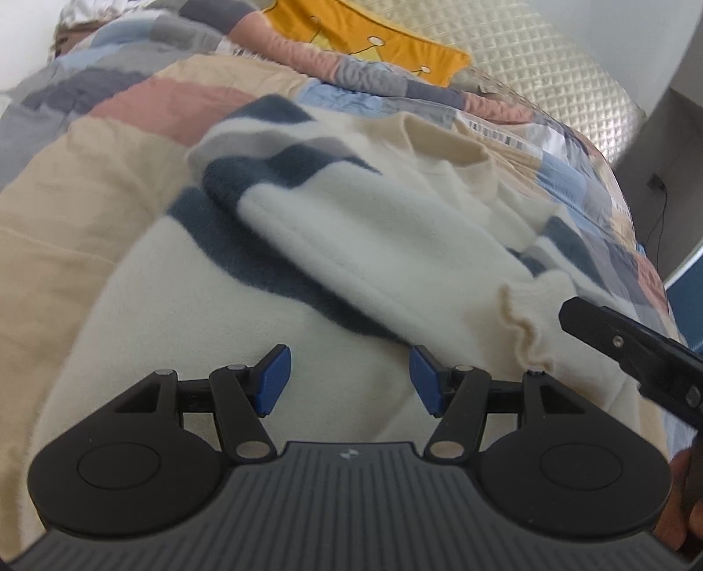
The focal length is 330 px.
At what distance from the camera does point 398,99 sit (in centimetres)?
65.3

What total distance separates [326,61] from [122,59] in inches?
16.67

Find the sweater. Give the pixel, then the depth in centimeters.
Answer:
[352, 246], 20.8 centimeters

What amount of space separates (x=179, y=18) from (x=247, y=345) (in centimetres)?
74.6

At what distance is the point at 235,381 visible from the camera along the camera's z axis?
92 millimetres

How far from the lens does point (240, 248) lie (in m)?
0.196

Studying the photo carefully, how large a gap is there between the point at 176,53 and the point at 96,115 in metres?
0.310

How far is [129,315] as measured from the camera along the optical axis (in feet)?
0.453

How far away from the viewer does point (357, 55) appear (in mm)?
744

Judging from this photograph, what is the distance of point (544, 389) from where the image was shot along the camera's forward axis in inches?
3.29

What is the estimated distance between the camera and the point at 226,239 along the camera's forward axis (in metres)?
0.194

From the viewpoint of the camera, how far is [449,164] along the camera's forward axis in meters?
0.432

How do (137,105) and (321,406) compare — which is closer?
(321,406)

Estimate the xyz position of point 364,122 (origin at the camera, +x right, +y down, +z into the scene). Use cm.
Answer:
(1.9, -22.1, 44.3)

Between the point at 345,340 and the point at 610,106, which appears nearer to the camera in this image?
the point at 345,340

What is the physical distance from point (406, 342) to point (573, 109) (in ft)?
4.474

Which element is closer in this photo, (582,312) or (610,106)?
(582,312)

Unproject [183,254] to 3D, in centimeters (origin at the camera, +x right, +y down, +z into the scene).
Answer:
(-9.5, -1.2, 16.9)
